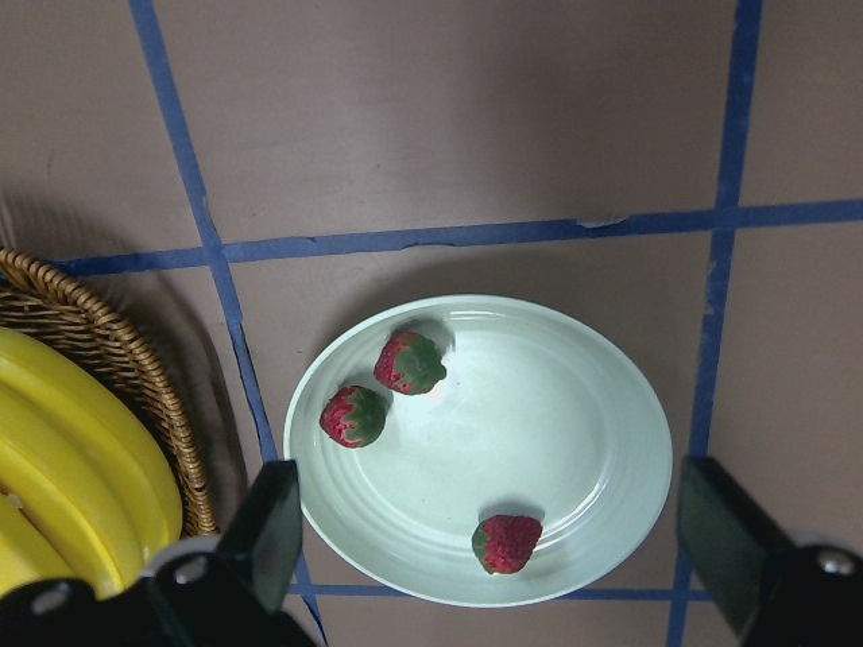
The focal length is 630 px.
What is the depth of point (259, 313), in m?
0.321
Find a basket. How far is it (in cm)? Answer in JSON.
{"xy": [46, 303], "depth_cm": 32.0}
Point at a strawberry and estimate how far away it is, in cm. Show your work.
Pixel: (504, 539)
Endpoints: (472, 544), (534, 544)
Size in the image = 534 - 472 = 62 px
Real size: about 3.5 cm
Distance = focal length * real size / size in the image = 630 * 3.5 / 62 = 35.6 cm
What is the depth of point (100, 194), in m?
0.299
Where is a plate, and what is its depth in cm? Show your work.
Pixel: (544, 425)
Endpoints: (285, 450), (670, 450)
Size in the image = 670 - 285 = 385 px
Real size: about 19.4 cm
Distance = focal length * real size / size in the image = 630 * 19.4 / 385 = 31.7 cm
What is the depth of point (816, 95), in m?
0.249
